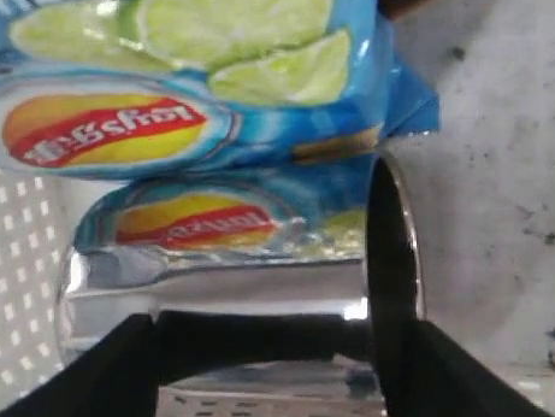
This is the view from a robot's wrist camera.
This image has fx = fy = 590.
> Would you say the spot at pixel column 244, row 403 sits under 80mm away from the camera?
(A) No (B) Yes
(A)
> which is nearer, the spot at pixel column 537, row 127 or the spot at pixel column 167, row 33
(A) the spot at pixel column 167, row 33 (B) the spot at pixel column 537, row 127
(A)
> Now find how far the spot at pixel column 244, row 403 is from the spot at pixel column 53, row 109.
(A) 154mm (B) 333mm (C) 72mm
(C)
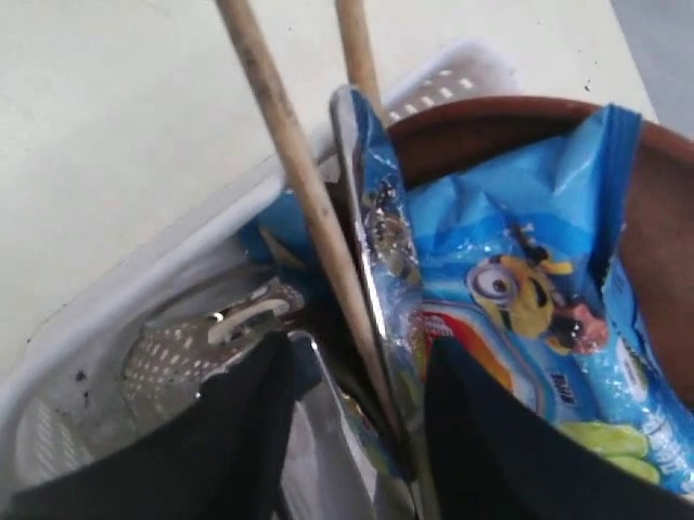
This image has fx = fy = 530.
> Would you say the spot at pixel column 22, row 459 sits under 200mm away from the camera?
(A) No (B) Yes
(B)
> which is nearer, the spot at pixel column 387, row 451 or the spot at pixel column 182, row 223
(A) the spot at pixel column 182, row 223 (B) the spot at pixel column 387, row 451
(B)
> Now find how far the spot at pixel column 495, row 246 is from the spot at pixel column 387, row 451.
(A) 41mm (B) 63mm
(B)
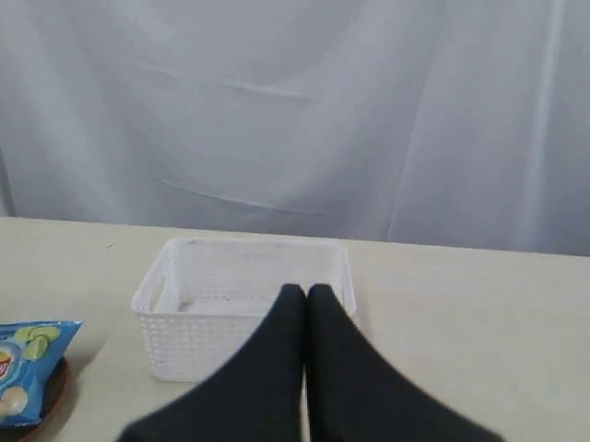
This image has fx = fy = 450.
> Would you say the spot at pixel column 223, row 275 sits under 300mm away from the camera?
(A) No (B) Yes
(A)
> which is nearer, the spot at pixel column 321, row 157 or the spot at pixel column 154, row 365
(A) the spot at pixel column 321, row 157 (B) the spot at pixel column 154, row 365
(B)
> Now find how far the spot at pixel column 33, row 29 is from the spot at pixel column 223, row 275.
(A) 820mm (B) 1604mm
(A)
